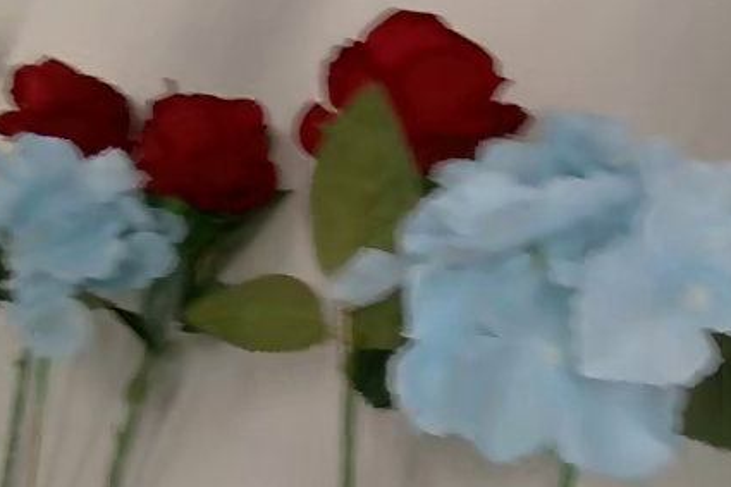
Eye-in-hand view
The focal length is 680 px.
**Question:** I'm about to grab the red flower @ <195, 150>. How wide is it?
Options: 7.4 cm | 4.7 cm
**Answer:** 7.4 cm

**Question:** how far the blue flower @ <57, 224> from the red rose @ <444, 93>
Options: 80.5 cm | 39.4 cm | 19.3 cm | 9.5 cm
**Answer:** 19.3 cm

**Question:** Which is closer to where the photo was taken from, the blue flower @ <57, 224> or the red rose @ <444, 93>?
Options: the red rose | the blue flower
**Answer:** the red rose

